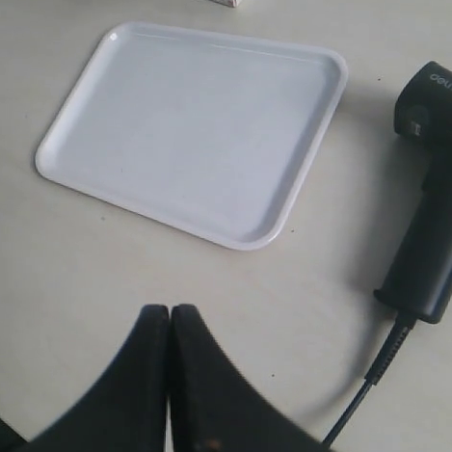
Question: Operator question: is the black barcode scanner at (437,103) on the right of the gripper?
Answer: Yes.

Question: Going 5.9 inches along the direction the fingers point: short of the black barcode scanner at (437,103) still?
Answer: Yes.

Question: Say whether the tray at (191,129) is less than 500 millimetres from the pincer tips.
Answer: Yes.

